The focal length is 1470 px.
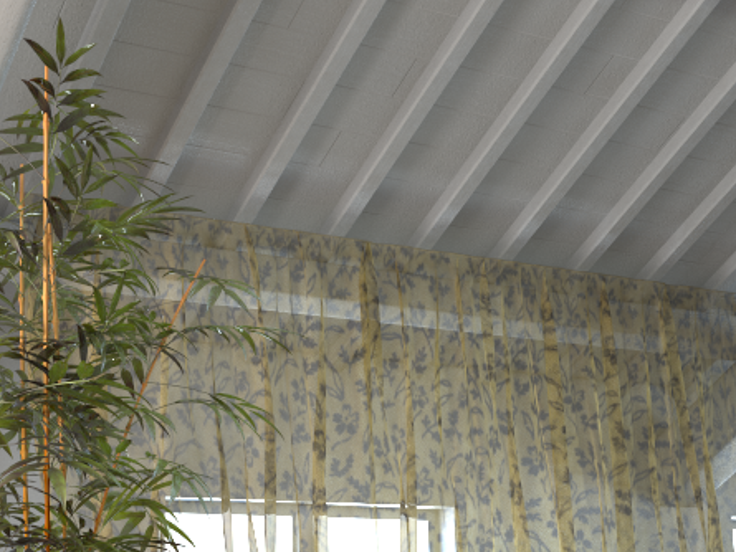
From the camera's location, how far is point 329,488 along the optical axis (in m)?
10.8

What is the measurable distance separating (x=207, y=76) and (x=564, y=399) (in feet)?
22.9

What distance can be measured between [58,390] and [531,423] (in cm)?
800

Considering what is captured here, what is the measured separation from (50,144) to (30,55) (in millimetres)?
1146

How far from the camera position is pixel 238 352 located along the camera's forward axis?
11.2m

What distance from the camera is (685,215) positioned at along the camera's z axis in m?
6.66

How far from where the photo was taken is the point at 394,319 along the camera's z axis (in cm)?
1111

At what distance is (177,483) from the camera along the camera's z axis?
3.72m

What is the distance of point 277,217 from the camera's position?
19.5 feet

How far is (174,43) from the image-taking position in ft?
16.7

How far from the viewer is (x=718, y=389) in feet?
39.2

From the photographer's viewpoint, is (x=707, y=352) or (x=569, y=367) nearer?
(x=569, y=367)

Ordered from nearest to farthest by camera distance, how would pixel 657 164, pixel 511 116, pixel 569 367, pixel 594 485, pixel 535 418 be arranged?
pixel 511 116, pixel 657 164, pixel 535 418, pixel 569 367, pixel 594 485

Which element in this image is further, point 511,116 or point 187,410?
point 187,410

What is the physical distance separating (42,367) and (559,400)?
12.3 meters

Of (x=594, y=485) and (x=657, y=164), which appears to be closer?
(x=657, y=164)

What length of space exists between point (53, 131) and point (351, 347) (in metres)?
6.89

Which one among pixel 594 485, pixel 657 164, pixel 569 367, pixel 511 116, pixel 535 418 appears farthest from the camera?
pixel 594 485

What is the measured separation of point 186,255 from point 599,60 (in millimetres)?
5671

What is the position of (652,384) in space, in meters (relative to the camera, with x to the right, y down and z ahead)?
(2.35, 0.90, 12.10)

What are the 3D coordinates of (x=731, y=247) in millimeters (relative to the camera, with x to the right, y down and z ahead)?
(1720, -134, 6957)

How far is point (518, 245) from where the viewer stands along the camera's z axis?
21.0 ft

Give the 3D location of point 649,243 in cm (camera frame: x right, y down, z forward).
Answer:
(129, -15, 676)
